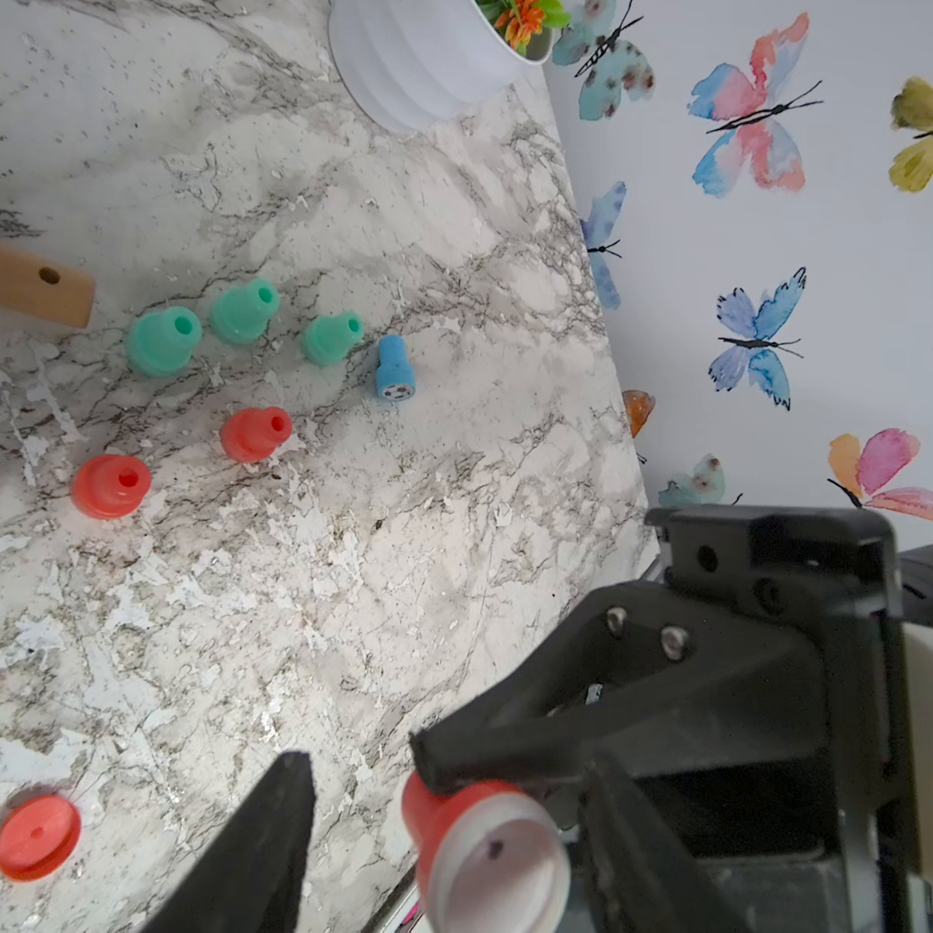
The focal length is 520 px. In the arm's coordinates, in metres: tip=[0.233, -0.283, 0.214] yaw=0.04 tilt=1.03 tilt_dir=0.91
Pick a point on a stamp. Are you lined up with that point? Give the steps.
Stamp: pixel (482, 857)
Where the gripper would land if it went straight down: (441, 771)
Error right in the image ≈ 0.000 m
Error up in the image ≈ -0.010 m
Image right, in the arm's axes = (cos(yaw), sin(yaw)) = (cos(0.04), sin(0.04)) = (0.999, 0.040)
Image up, in the arm's axes = (-sin(yaw), cos(yaw)) = (-0.040, 0.999)
Move = error right * image right + error up * image up = 0.000 * (0.999, 0.040) + (-0.010) * (-0.040, 0.999) = (0.000, -0.010) m
New position = tip + move = (0.233, -0.283) + (0.000, -0.010) = (0.233, -0.293) m
Distance to move = sqrt(0.000^2 + (-0.010)^2) = 0.010 m
Lined up (within 0.02 m)? 0.010 < 0.02, so yes
